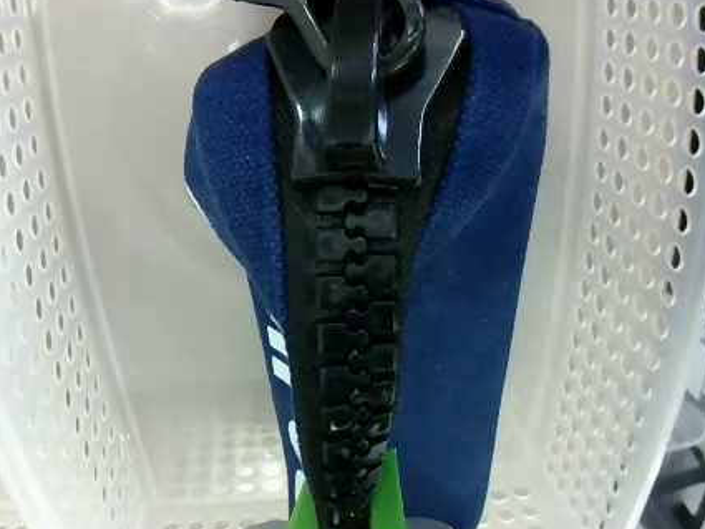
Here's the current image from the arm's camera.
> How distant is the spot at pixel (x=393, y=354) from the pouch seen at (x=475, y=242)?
Best guess: 2.7 centimetres.
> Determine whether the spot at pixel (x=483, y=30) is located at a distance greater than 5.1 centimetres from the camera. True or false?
true
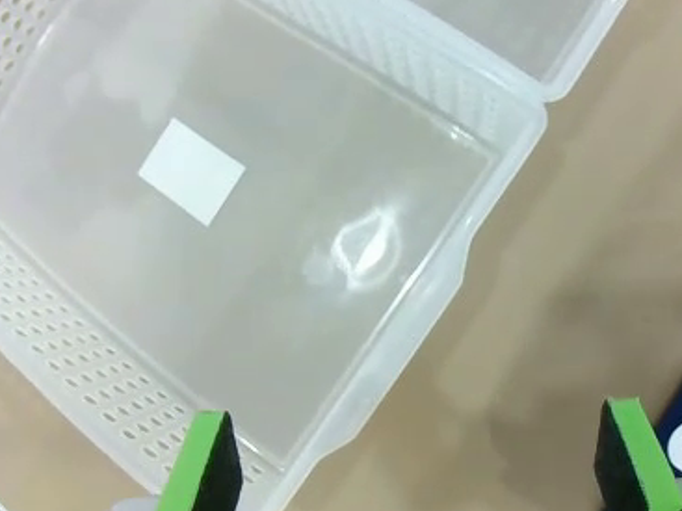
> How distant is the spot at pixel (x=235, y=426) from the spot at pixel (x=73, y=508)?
Best guess: 12.0 centimetres.
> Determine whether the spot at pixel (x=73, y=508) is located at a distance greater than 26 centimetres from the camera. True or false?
true
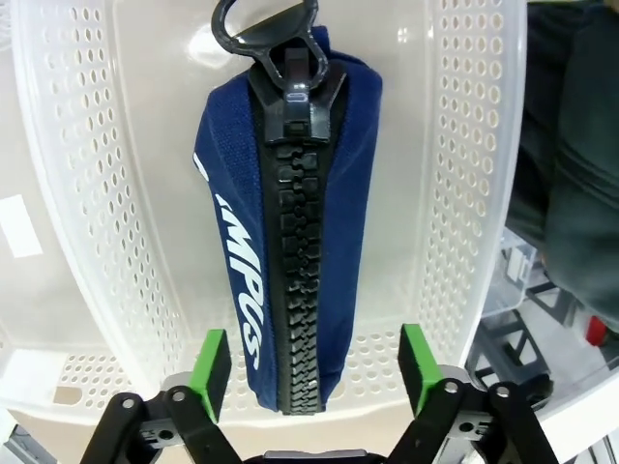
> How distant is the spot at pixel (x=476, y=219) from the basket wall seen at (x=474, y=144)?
Best guess: 4.1 centimetres.
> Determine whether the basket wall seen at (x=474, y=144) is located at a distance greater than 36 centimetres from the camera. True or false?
false
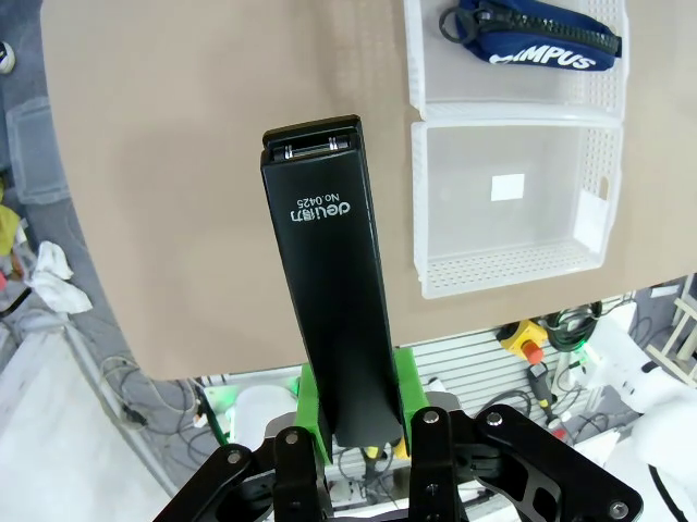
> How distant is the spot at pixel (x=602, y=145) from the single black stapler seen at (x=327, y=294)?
Best guess: 51.7 centimetres.
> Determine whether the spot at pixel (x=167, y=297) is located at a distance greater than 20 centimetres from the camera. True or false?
true
